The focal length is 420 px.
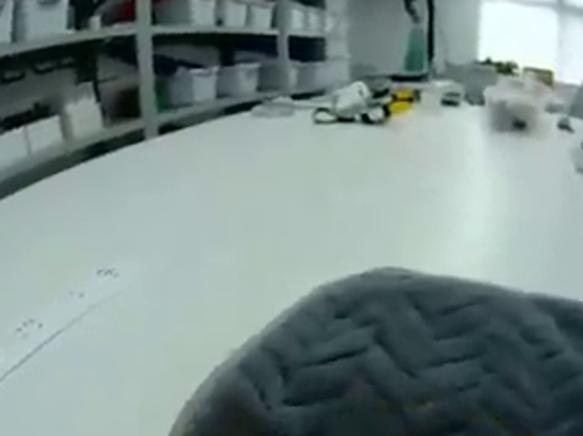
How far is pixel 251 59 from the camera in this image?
397.7 centimetres

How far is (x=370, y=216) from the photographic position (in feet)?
1.26

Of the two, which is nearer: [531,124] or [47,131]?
[531,124]

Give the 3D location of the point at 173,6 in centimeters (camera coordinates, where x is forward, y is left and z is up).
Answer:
(258.1, 87.6, 150.5)

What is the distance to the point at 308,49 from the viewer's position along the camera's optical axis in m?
4.55

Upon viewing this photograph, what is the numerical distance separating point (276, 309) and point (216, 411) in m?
0.12

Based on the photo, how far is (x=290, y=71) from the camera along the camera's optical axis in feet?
11.93

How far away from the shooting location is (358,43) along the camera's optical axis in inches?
224.90

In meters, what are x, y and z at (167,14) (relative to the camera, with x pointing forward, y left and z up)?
(2.627, 0.926, 1.470)

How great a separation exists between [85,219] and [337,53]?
479.4cm

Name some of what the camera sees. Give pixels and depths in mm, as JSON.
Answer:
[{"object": "white table", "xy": [128, 282], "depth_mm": 301}, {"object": "folded dark grey herringbone towel", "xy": [556, 419], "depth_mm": 113}]

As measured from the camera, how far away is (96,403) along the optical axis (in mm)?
180

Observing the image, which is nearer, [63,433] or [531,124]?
[63,433]

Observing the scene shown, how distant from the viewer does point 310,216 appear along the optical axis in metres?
0.39

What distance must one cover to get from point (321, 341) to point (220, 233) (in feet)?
0.73

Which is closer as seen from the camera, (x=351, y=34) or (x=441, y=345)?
(x=441, y=345)

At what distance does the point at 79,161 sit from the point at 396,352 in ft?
9.14

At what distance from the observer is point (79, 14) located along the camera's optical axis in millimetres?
2343
